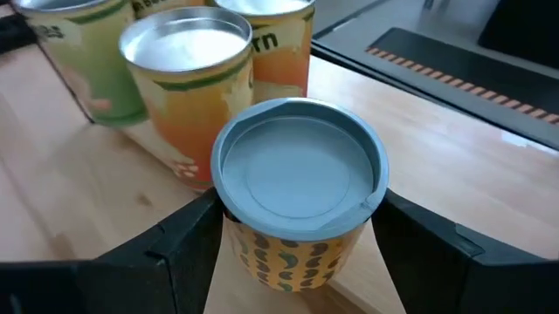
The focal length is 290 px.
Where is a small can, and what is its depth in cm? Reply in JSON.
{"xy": [181, 92], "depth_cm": 12.9}
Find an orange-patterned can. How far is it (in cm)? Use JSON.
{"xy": [280, 17], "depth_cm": 15.6}
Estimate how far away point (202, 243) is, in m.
0.081
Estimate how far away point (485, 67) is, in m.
1.744
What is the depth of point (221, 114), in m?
0.145
